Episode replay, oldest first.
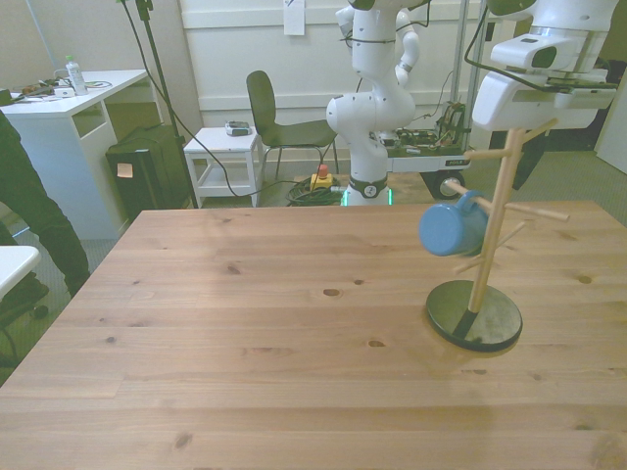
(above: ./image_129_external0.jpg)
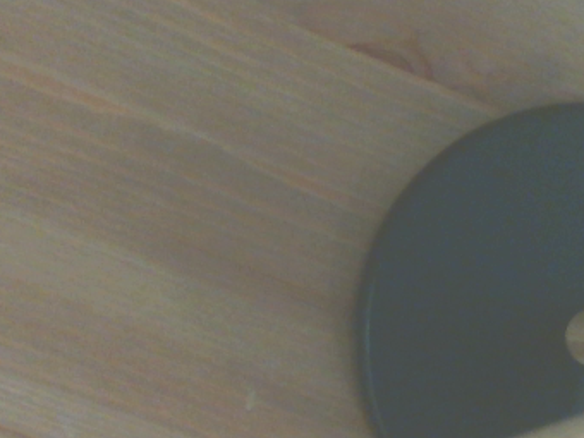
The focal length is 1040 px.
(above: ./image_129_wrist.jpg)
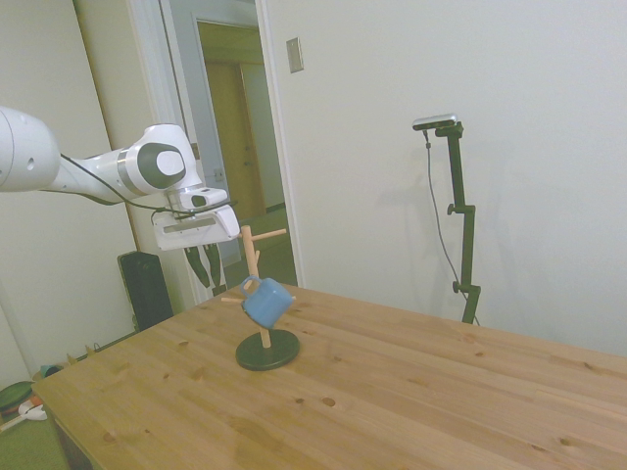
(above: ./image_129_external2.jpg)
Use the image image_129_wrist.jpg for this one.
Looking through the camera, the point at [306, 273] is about 343 millimetres away.
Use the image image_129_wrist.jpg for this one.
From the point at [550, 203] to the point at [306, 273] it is 82 millimetres.
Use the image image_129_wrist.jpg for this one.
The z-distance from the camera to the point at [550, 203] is 329 millimetres.
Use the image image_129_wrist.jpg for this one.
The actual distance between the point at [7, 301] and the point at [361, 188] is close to 119 millimetres.
